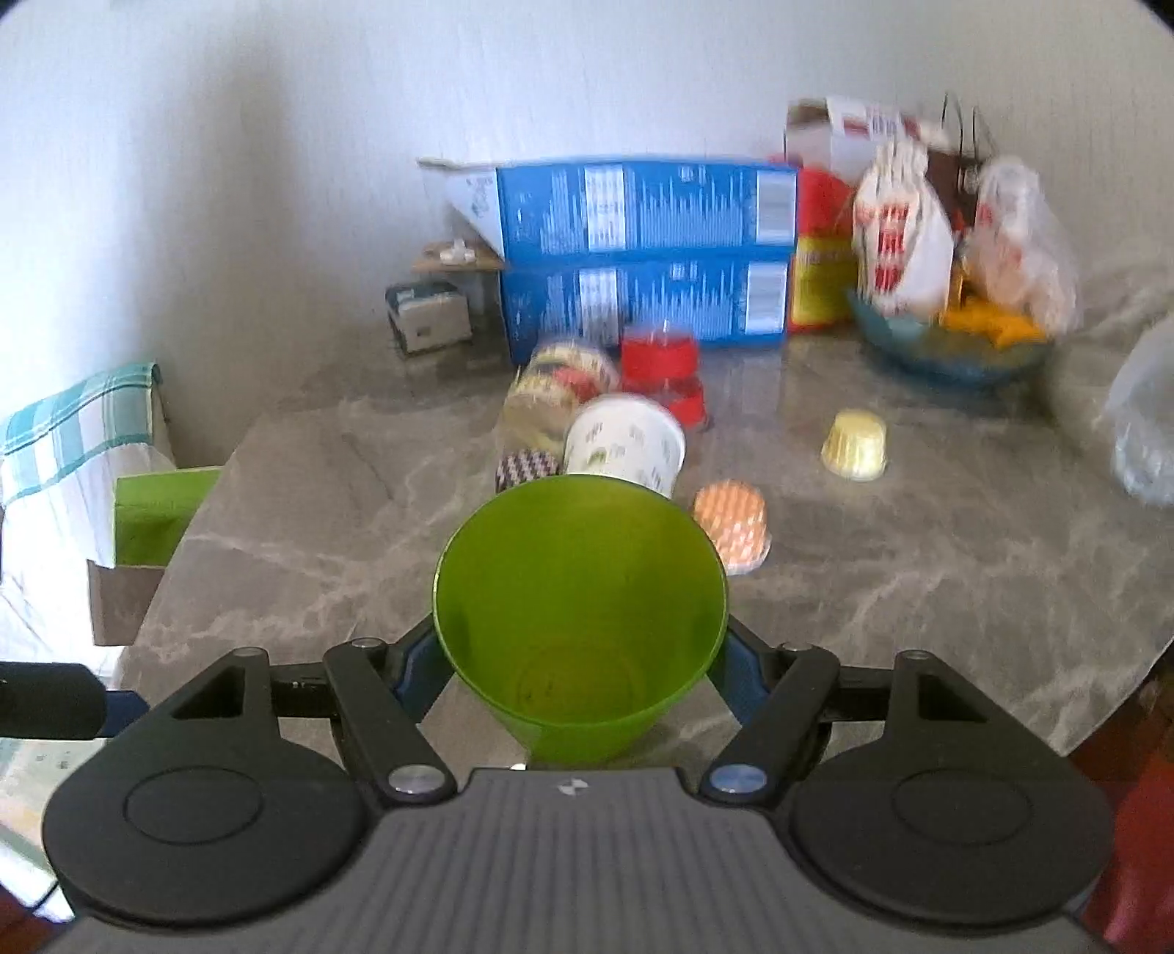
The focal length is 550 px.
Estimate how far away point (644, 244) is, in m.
0.500
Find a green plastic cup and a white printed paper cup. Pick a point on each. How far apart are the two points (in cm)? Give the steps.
Green plastic cup: at (580, 594), depth ≈ 15.8 cm
White printed paper cup: at (621, 435), depth ≈ 28.4 cm
Difference across the image ≈ 6.3 cm
Depth difference = 28.4 - 15.8 = 12.6 cm
Straight-line distance = sqrt(difference across the image^2 + depth difference^2) = sqrt(6.3^2 + 12.6^2) = 14.1 cm
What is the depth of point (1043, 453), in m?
0.352
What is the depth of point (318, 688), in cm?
8.6
